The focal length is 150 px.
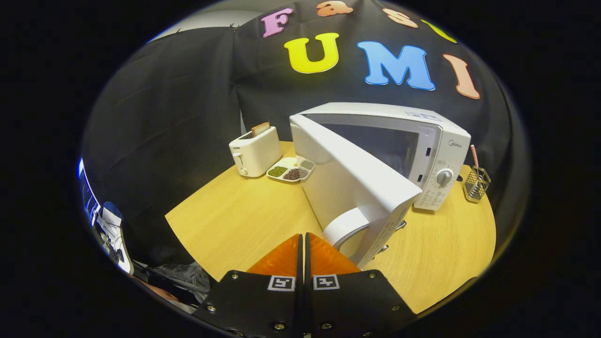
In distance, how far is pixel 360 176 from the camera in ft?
0.40

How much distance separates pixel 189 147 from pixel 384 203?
0.97 meters

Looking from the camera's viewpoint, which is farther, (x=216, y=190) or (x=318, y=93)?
(x=318, y=93)

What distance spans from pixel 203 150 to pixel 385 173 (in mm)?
985

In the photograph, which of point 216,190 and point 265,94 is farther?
point 265,94

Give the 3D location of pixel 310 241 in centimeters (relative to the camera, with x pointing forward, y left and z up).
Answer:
(12.3, -0.5, -6.7)

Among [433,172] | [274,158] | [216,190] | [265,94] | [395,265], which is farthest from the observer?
[265,94]

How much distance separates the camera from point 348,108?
0.34 m

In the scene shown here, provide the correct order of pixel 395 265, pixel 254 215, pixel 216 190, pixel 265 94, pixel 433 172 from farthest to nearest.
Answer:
pixel 265 94
pixel 216 190
pixel 254 215
pixel 433 172
pixel 395 265

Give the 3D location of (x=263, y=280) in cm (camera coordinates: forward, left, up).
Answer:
(6.3, 2.3, -6.6)

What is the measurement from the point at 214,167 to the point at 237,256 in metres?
0.80

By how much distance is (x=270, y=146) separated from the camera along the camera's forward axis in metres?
0.62

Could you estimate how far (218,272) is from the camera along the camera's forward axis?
228 mm

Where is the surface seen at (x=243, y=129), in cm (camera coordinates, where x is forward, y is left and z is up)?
(105.4, 45.8, 39.1)

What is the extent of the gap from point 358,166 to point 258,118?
98.1cm

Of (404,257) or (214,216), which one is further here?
(214,216)

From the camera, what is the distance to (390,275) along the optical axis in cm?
19.2

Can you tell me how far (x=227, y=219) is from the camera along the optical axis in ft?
1.27

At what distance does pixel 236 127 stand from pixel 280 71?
0.54 metres

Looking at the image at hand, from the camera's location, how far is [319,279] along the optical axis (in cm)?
6.5

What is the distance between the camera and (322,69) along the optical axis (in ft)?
1.97

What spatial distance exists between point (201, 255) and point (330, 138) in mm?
420

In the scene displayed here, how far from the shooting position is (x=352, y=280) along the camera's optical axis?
6.1cm
